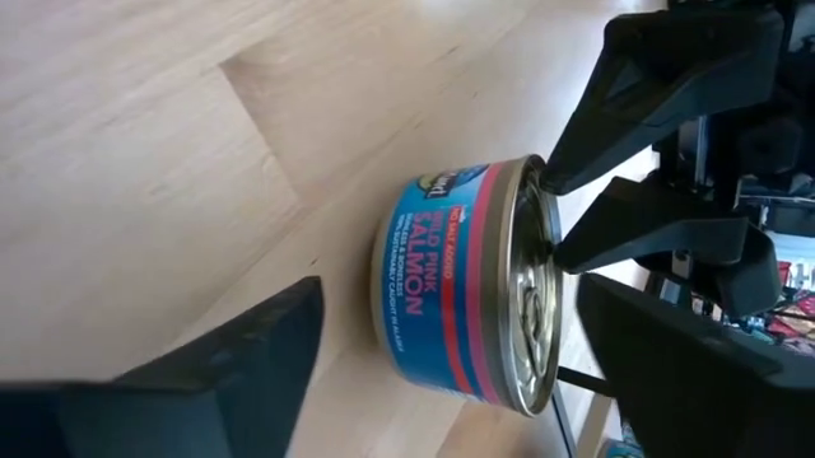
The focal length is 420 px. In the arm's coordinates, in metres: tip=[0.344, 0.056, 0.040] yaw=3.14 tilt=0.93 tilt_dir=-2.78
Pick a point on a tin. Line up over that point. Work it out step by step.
Tin: at (465, 283)
Spot straight below the gripper: (333, 279)
Offset right in the image ≈ 0.010 m
Offset up in the image ≈ 0.003 m
Image right, in the arm's axes = (cos(yaw), sin(yaw)) = (cos(3.14), sin(3.14)) = (-1.000, 0.002)
Image up, in the arm's axes = (-sin(yaw), cos(yaw)) = (-0.002, -1.000)
Move = offset right × image right + offset up × image up = 0.010 × (-1.000, 0.002) + 0.003 × (-0.002, -1.000) = (-0.010, -0.003) m
Goal = tip + move = (0.344, 0.056) + (-0.010, -0.003) = (0.334, 0.053) m
Length of the move = √((-0.010)² + (-0.003)²) = 0.010 m
Lined up before the move (within 0.02 m)? 0.010 < 0.02, so yes
